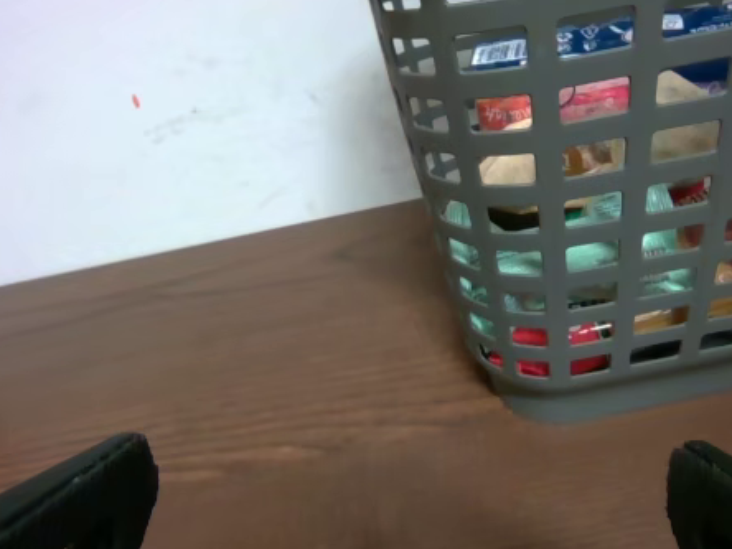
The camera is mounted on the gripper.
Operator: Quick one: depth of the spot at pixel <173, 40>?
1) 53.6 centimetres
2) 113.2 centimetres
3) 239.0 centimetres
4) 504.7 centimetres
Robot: 1
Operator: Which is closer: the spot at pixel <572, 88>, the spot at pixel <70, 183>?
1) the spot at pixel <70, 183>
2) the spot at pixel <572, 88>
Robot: 2
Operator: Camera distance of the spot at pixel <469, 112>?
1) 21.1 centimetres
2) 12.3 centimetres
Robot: 1
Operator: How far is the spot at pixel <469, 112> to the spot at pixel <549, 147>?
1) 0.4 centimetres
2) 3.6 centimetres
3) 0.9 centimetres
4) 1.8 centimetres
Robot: 2
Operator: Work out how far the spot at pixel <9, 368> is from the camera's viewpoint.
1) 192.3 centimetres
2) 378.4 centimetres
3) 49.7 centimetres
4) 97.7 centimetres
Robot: 3
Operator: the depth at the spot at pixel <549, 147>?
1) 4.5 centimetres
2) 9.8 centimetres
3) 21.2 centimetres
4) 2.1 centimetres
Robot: 3
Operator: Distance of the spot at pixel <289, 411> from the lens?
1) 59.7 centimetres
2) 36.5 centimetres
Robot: 2
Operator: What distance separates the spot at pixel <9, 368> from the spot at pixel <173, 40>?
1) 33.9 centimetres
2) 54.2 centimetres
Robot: 1
